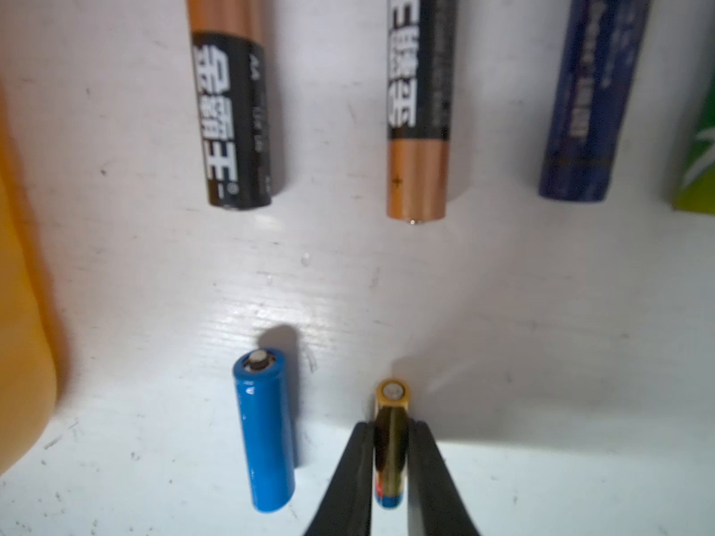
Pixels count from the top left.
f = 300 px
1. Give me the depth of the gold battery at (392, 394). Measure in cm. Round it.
9 cm
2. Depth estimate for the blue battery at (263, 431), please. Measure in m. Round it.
0.09 m
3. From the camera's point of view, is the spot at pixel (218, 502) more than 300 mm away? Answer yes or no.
no
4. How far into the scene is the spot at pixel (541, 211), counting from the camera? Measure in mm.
70 mm
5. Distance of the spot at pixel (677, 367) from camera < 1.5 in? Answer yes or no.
no
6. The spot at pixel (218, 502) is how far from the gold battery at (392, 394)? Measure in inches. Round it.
3 in
